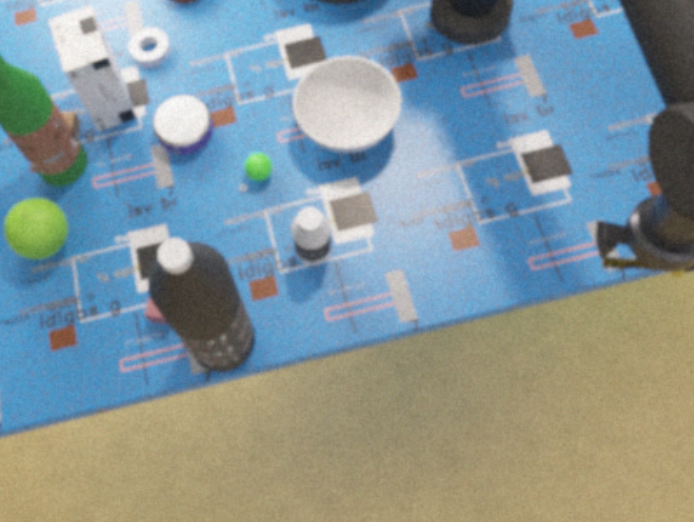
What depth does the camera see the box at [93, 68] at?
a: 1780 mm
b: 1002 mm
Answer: b
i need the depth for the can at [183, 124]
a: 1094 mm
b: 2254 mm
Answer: a
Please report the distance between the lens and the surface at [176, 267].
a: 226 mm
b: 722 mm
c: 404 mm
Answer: b
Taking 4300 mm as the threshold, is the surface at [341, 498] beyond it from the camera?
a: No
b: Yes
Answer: a
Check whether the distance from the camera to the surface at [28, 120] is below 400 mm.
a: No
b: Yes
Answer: a
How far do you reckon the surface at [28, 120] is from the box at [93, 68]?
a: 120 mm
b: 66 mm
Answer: a
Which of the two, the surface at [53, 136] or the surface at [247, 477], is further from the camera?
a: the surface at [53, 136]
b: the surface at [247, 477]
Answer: b
